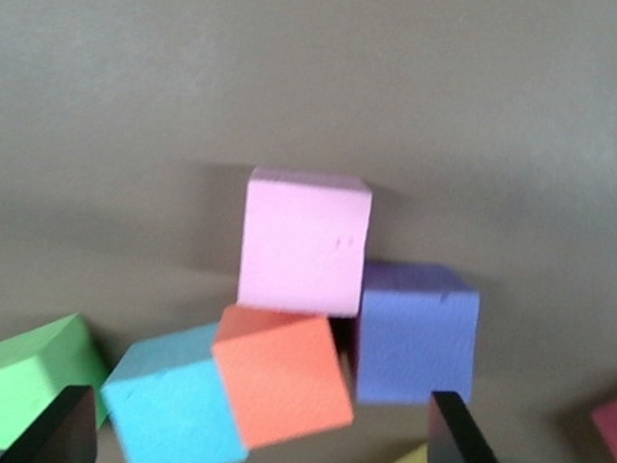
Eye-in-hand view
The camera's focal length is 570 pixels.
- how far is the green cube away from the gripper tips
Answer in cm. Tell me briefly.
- roughly 18.5 centimetres
